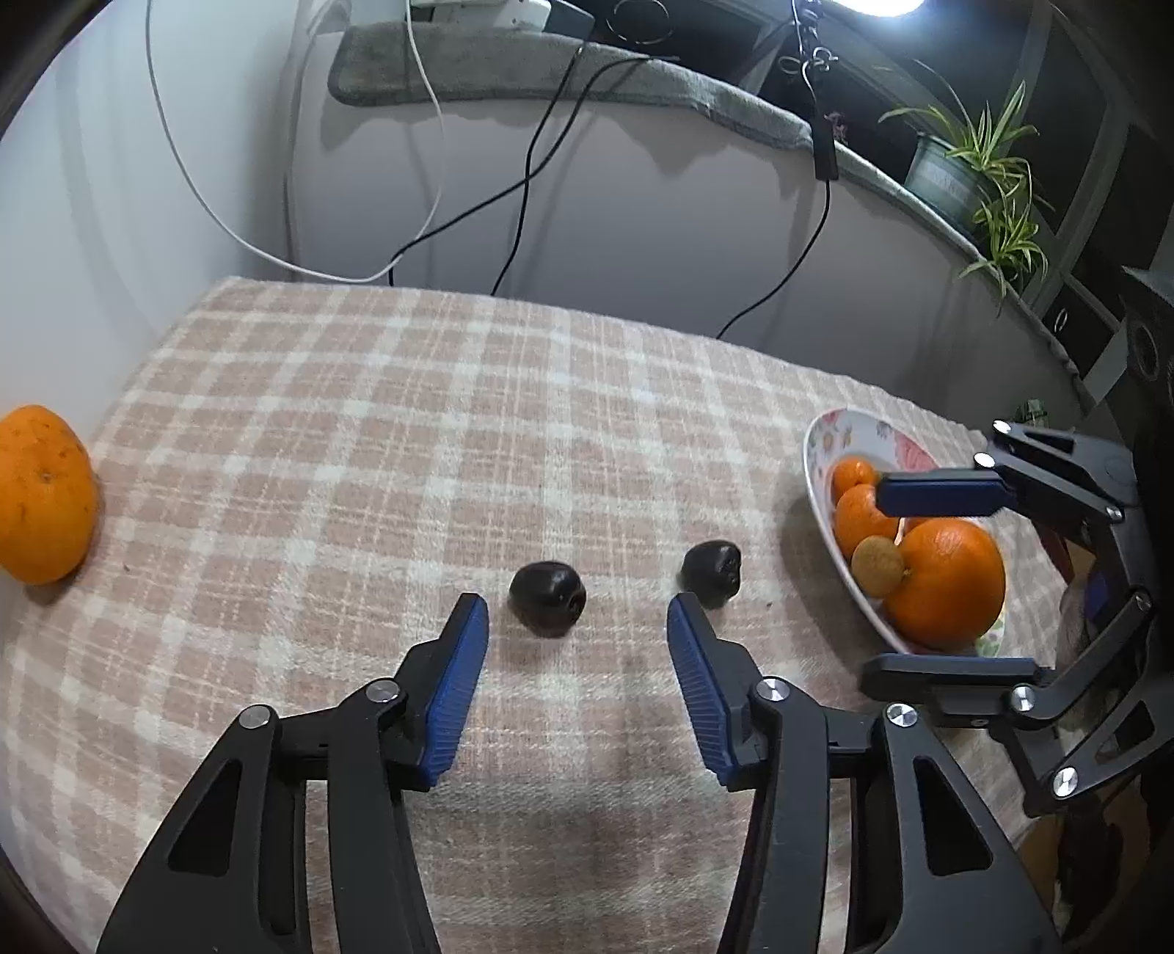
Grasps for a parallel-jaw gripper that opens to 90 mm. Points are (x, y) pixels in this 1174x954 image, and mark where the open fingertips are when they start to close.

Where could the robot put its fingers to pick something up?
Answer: [[514, 645], [575, 558]]

